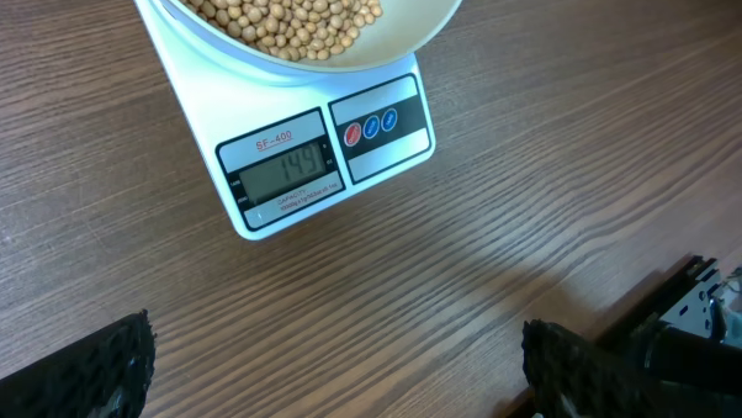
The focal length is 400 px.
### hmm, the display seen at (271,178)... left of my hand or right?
Left

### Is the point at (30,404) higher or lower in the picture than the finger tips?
Lower

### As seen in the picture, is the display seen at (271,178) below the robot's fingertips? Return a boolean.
False

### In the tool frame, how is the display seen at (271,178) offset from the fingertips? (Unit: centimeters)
4.5 cm to the left, then 2.3 cm down, then 14.8 cm forward

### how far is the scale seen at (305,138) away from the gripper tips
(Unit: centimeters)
16.5 cm

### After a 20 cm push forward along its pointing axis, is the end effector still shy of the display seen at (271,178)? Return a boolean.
False

